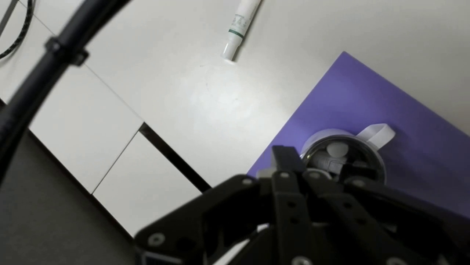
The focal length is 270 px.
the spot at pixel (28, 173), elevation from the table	4.4 centimeters
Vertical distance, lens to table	38.9 centimeters
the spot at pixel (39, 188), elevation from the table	4.7 centimeters
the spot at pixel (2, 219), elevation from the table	12.0 centimeters
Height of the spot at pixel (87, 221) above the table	2.5 centimeters
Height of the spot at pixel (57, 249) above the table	9.2 centimeters
